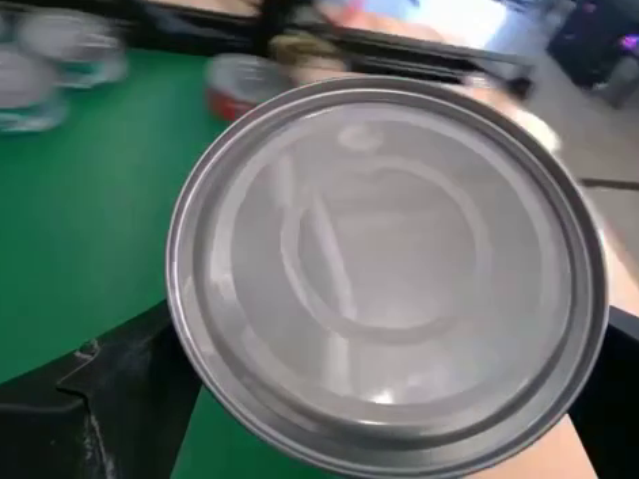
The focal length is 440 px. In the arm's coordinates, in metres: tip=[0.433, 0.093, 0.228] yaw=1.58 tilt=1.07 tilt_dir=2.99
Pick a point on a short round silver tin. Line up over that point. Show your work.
Short round silver tin: pixel (385, 267)
Going straight down, the gripper lands at: (383, 309)
Error right in the picture ~ -0.009 m
Error up in the picture ~ -0.005 m (measured in the arm's xy plane; from this camera angle, the point appears above the landing spot)
Picture right, in the arm's axes = (cos(yaw), sin(yaw)) = (cos(1.58), sin(1.58)) = (-0.009, 1.000)
Picture up, in the arm's axes = (-sin(yaw), cos(yaw)) = (-1.000, -0.009)
Move = error right * picture right + error up * picture up = -0.009 * (-0.009, 1.000) + (-0.005) * (-1.000, -0.009) = (0.005, -0.009) m
New position = tip + move = (0.433, 0.093) + (0.005, -0.009) = (0.438, 0.084) m
Length of the move = sqrt(0.005**2 + (-0.009)**2) = 0.010 m
Lined up already (within 0.02 m)? 0.010 < 0.02, so yes
